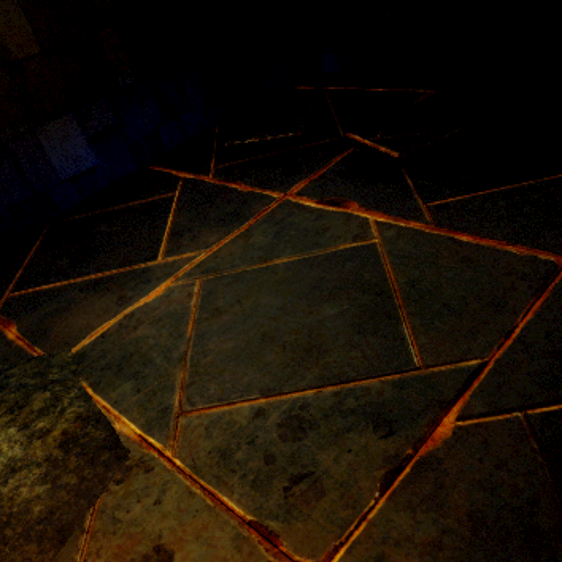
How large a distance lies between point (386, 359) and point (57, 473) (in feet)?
6.98

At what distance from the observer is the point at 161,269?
4.75 meters

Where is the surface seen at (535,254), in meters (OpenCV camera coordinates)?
(1.81, -0.17, 3.65)

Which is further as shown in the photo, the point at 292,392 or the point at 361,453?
the point at 292,392

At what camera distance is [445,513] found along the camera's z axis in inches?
88.3

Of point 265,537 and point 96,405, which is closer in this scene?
point 265,537

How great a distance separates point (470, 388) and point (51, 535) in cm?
247

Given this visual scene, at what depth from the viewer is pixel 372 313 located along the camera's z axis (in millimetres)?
3546

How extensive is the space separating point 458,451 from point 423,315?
1.11 metres

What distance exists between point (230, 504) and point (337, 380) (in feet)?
3.28

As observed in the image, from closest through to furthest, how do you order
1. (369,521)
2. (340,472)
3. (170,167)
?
(369,521), (340,472), (170,167)

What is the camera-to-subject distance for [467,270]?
3683 mm

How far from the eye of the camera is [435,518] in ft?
7.34

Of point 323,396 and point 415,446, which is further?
point 323,396

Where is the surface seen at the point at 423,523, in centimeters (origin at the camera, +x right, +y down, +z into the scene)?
(67, 114, 223)

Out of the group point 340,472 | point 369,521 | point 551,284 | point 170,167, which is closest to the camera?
point 369,521

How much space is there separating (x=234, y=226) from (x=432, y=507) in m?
3.43

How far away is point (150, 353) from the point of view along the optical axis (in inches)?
149

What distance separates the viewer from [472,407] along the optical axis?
2.70m

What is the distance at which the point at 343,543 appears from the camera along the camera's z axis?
2236 mm

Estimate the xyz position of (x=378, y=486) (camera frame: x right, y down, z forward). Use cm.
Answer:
(50, 104, 244)

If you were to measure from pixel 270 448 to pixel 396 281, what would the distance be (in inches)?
64.3

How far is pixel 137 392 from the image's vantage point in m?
3.45
